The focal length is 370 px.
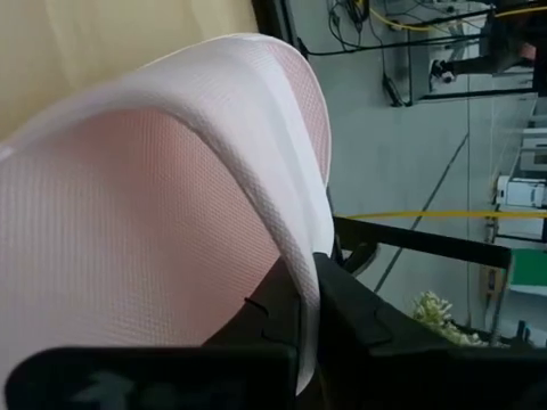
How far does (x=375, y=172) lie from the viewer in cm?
246.6

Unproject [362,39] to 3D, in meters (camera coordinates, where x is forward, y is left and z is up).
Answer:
(2.180, -0.525, 0.976)

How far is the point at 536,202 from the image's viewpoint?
490.3 cm

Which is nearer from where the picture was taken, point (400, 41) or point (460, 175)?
point (400, 41)

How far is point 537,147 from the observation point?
4923 millimetres

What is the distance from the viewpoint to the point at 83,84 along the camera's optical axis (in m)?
0.136

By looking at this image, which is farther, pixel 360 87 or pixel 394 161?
pixel 394 161

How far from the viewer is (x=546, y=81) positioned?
2125 millimetres

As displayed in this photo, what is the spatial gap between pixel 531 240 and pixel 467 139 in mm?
2057

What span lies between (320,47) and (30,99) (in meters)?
1.922

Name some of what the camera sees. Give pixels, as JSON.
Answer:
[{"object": "pale pink slide", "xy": [128, 205]}]

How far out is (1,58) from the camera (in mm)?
115

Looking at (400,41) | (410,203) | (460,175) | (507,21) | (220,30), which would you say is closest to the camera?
(220,30)

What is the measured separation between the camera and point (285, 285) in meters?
0.082

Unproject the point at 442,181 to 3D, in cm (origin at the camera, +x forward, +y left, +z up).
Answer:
(351.0, -159.7, 22.1)

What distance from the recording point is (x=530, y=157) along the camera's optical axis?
196.19 inches

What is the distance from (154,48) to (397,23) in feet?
8.582

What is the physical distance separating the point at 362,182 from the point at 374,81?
2.089 ft
